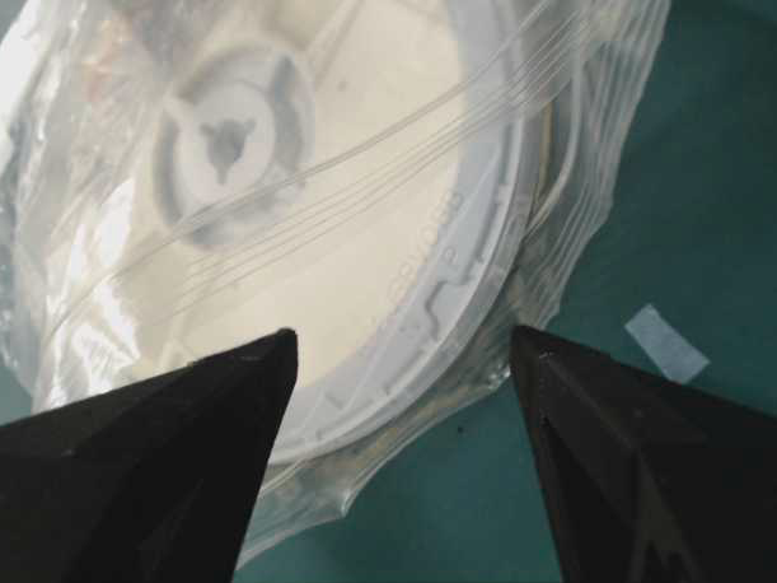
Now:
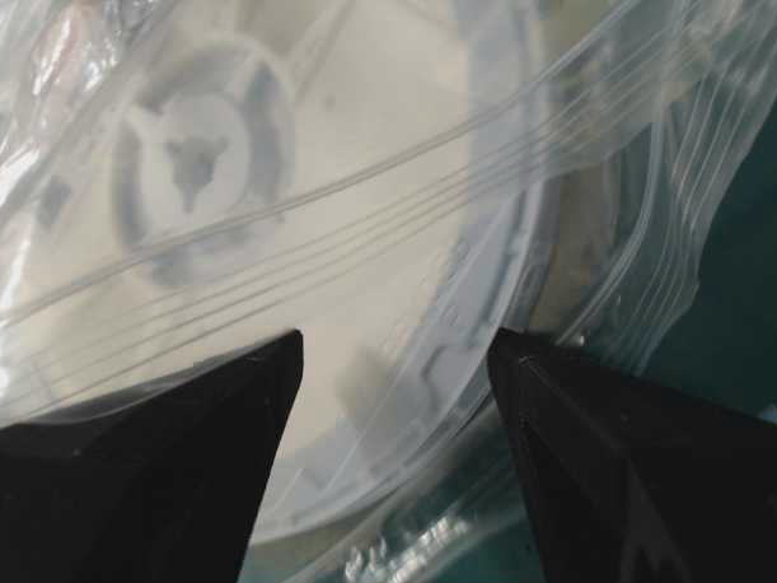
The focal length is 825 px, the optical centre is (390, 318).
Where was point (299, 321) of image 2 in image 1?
[319, 270]
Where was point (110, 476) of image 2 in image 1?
on the gripper
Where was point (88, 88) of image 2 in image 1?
[133, 85]
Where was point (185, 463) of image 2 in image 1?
on the gripper
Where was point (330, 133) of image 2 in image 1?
[342, 111]
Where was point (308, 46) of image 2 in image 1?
[323, 40]
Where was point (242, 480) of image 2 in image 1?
on the gripper
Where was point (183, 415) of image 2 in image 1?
on the gripper
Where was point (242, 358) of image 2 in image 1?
on the gripper
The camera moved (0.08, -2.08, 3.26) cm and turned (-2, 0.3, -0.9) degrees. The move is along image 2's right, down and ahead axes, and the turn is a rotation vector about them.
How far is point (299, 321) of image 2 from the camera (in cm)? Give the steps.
Match in image 1: (319, 270)
Lens distortion: small
With the camera's turn undone = (319, 270) rotated by (2, -0.3, 0.9) degrees = (315, 240)
Parallax in y = 240 - 321 = -81 px
Pixels from centre = 240 - 318 = -78 px
Depth = (focal length * move down - pixels from centre * move ahead) / parallax = (825 * (-2.08) - (-78) * 3.26) / (-81) = (-1716 - (-254.28)) / (-81) = -1461.72 / (-81) = 18.0 cm
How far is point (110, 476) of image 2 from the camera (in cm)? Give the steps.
Match in image 1: it moves with the camera, so can't triangulate
Depth: about 8.7 cm
